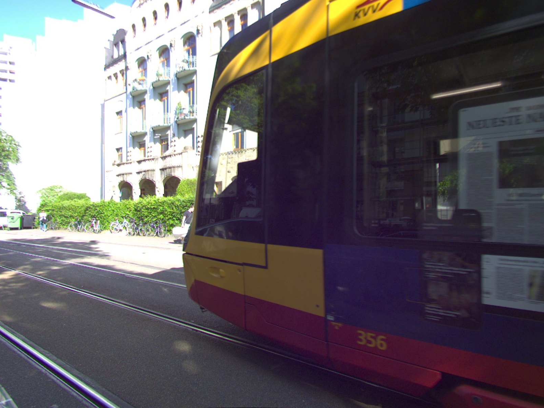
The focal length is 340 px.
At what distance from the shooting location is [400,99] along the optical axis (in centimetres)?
238

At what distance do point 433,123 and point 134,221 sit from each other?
19.2 metres

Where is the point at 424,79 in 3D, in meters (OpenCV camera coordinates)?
(0.97, -0.78, 2.25)

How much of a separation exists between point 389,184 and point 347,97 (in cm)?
73

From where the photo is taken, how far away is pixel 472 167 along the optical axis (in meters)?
2.03

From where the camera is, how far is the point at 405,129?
228cm

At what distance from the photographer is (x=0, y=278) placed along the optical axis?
713cm

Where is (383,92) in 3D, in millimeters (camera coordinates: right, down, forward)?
(761, -744, 2392)

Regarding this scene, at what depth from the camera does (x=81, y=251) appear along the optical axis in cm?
1278

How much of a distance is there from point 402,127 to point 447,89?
323 millimetres

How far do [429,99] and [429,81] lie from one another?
0.11 metres

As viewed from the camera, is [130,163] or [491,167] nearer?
[491,167]

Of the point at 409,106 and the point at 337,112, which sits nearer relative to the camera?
the point at 409,106

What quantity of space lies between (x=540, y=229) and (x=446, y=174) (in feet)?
2.09

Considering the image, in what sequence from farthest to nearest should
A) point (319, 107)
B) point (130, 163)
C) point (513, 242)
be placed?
point (130, 163) > point (319, 107) > point (513, 242)

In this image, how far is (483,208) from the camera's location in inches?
79.2

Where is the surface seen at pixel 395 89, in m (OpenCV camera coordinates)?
(0.83, -0.76, 2.38)

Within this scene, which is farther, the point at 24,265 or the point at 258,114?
the point at 24,265

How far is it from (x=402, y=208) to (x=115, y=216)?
2207 cm

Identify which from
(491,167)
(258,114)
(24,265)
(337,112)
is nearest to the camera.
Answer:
(491,167)

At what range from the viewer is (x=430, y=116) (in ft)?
7.01

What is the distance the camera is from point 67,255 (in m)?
11.3

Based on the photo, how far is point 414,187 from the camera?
2232mm
